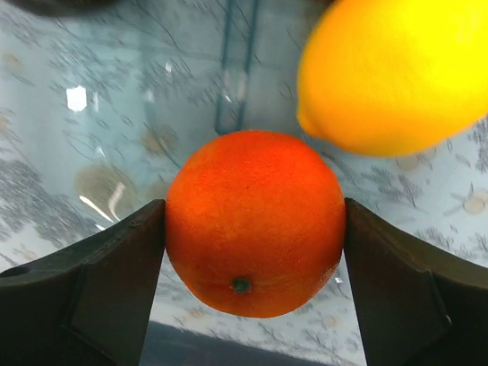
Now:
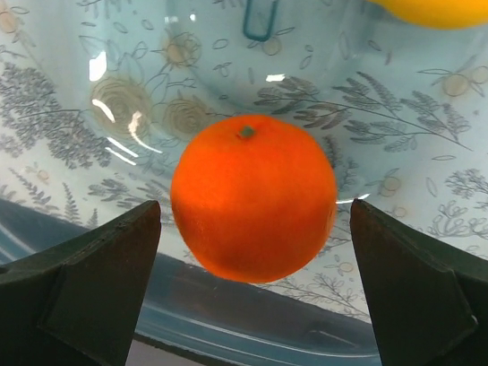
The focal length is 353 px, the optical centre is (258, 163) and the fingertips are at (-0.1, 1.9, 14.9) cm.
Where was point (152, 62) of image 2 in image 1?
[133, 152]
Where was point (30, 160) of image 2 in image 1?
[18, 242]
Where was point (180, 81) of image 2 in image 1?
[160, 167]
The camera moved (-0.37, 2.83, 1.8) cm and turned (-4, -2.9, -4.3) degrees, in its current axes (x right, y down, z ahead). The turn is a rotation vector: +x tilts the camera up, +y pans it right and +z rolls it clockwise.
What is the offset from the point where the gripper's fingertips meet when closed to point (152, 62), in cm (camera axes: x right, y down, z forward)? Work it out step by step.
In image 1: (133, 152)
Lens distortion: small
Without the rotation = (133, 152) rotated by (4, 2.9, 4.3) degrees = (154, 119)
Disparity in y = 119 - 62 = 57 px
Pixels from centre = 119 - 163 = -44 px
Depth = (focal length * move down - pixels from centre * move ahead) / disparity = (353 * 2.83 - (-44) * 1.8) / 57 = (998.99 - (-79.2)) / 57 = 1078.19 / 57 = 18.9 cm
Right of the camera = (x - centre x) * depth / focal length = (152 - 258) * 18.9 / 353 = -5.7 cm
Down from the camera = (y - centre y) * depth / focal length = (62 - 163) * 18.9 / 353 = -5.4 cm
Offset = (right, down, depth) - fingertips = (-5.7, -5.4, 18.9) - (-0.1, 1.9, 14.9) = (-5.6, -7.3, 4.0) cm
Would the fingertips close on that exact spot? no
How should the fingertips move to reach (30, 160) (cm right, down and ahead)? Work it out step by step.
In image 1: (18, 242)
Lens distortion: small
Without the rotation = (18, 242) rotated by (4, 2.9, 4.3) degrees = (42, 198)
Disparity in y = 198 - 160 = 38 px
Pixels from centre = 198 - 163 = 35 px
Depth = (focal length * move down - pixels from centre * move ahead) / disparity = (353 * 2.83 - 35 * 1.8) / 38 = (998.99 - 63) / 38 = 935.99 / 38 = 24.6 cm
Right of the camera = (x - centre x) * depth / focal length = (30 - 258) * 24.6 / 353 = -15.9 cm
Down from the camera = (y - centre y) * depth / focal length = (160 - 163) * 24.6 / 353 = -0.2 cm
Offset = (right, down, depth) - fingertips = (-15.9, -0.2, 24.6) - (-0.1, 1.9, 14.9) = (-15.8, -2.1, 9.7) cm
Would the fingertips close on that exact spot? no
